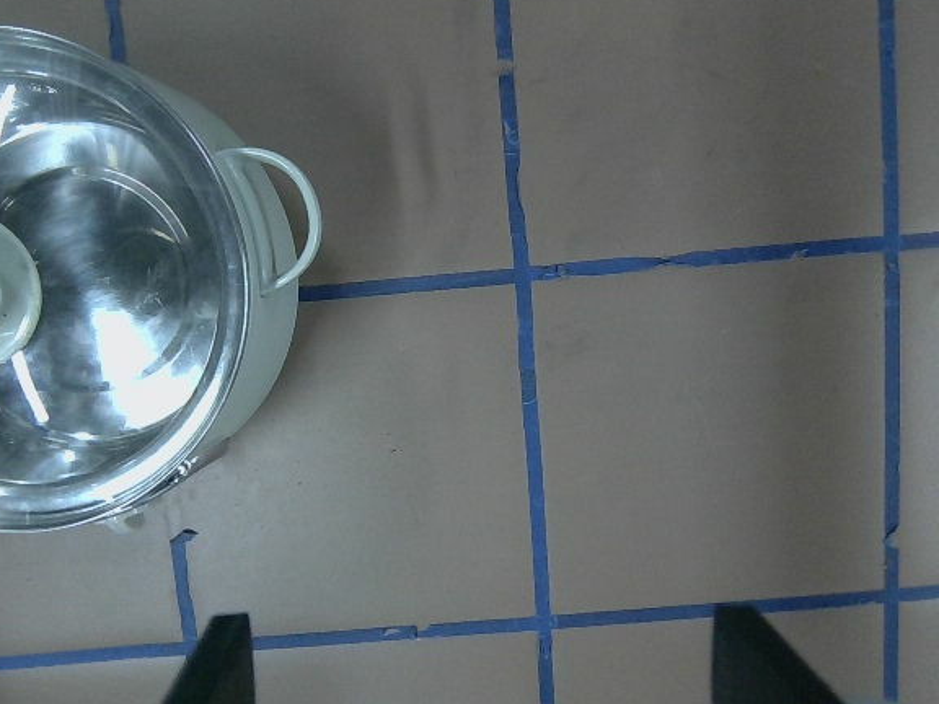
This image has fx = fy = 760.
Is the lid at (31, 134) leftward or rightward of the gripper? Left.
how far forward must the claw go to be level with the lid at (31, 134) 11.3 inches.
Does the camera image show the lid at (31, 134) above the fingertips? Yes.
